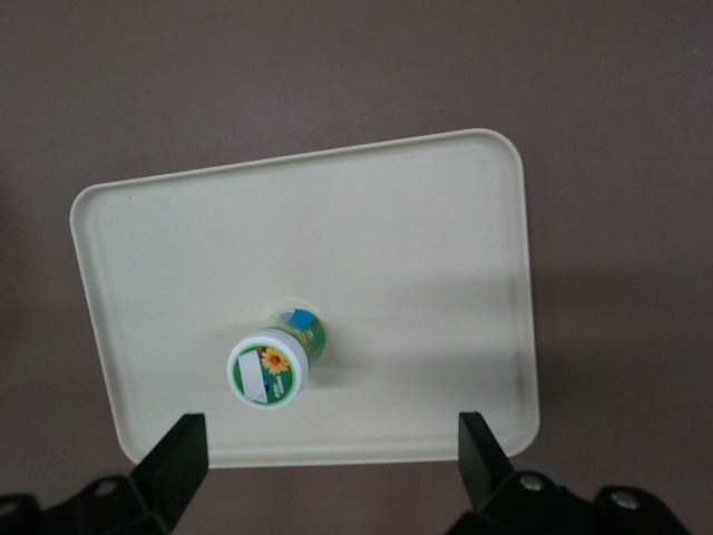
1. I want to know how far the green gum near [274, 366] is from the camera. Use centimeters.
Approximately 29.2 centimeters
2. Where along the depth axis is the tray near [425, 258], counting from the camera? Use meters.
Approximately 0.350 meters
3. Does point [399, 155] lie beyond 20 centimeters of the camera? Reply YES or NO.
YES
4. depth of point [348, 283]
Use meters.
Approximately 0.362 meters
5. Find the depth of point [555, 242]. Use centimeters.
Approximately 33.7 centimeters
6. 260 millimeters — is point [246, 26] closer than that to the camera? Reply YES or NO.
NO
